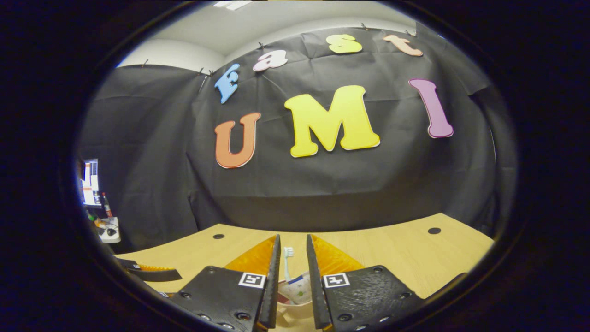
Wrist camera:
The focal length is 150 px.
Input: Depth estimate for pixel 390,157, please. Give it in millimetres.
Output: Roughly 465 millimetres.
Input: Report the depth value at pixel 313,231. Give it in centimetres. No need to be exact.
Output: About 57 centimetres from the camera.
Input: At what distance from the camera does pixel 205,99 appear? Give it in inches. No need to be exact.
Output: The depth is 34 inches.
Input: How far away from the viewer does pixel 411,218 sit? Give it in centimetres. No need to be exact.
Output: Somewhere near 44 centimetres.
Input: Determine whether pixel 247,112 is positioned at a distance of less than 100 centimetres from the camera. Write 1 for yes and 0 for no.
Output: 1
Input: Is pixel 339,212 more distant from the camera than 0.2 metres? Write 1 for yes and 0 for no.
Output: 1
